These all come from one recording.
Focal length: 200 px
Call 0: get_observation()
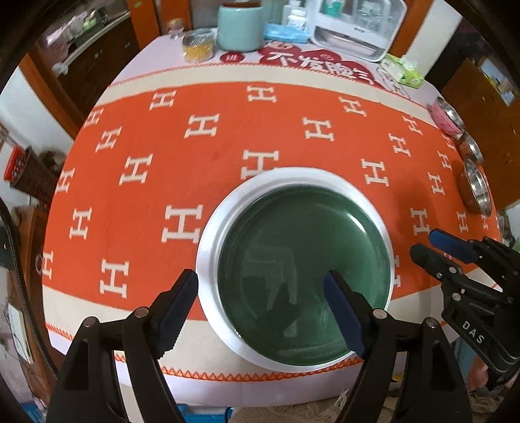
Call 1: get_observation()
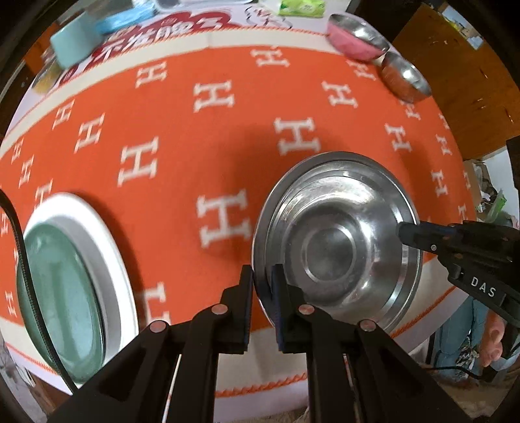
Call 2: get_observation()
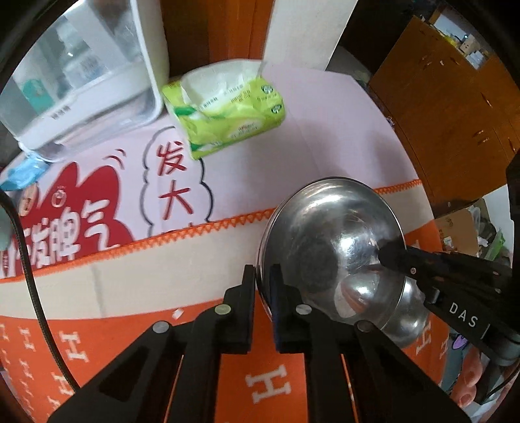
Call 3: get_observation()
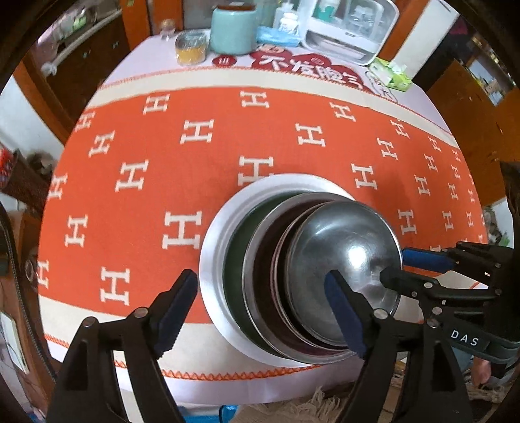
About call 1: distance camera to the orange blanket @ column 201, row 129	0.19 m
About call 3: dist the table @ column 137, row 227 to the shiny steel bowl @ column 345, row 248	0.22 m
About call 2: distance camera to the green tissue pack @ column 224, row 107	0.20 m
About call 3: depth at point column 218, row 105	0.29 m
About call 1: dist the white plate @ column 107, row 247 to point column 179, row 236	0.07 m
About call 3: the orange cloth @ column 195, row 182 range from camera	0.24 m
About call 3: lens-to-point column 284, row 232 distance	0.14 m
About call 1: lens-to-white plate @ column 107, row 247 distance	0.14 m
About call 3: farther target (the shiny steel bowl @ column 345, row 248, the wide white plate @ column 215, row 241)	the wide white plate
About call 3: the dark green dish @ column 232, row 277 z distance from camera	0.20 m
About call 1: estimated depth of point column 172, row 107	0.19 m
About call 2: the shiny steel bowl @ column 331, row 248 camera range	0.16 m
